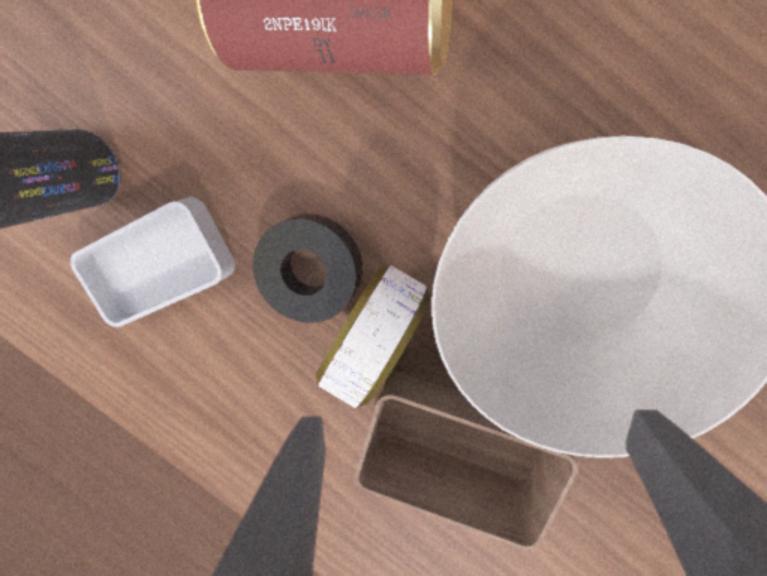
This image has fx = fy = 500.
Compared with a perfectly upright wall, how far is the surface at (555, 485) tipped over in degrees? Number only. 0
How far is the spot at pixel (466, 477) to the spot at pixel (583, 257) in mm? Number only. 173
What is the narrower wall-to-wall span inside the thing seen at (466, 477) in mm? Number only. 71
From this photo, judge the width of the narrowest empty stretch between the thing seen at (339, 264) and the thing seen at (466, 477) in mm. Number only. 50
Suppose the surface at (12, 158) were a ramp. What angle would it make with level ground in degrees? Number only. 90
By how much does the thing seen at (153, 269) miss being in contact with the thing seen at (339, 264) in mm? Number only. 23
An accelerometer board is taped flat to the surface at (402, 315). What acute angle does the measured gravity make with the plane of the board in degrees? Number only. 38
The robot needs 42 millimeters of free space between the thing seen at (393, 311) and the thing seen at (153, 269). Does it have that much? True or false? True
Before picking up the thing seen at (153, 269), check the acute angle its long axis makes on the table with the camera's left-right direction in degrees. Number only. 25
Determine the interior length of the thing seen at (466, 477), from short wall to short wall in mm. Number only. 117
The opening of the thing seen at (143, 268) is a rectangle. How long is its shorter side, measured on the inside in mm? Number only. 55
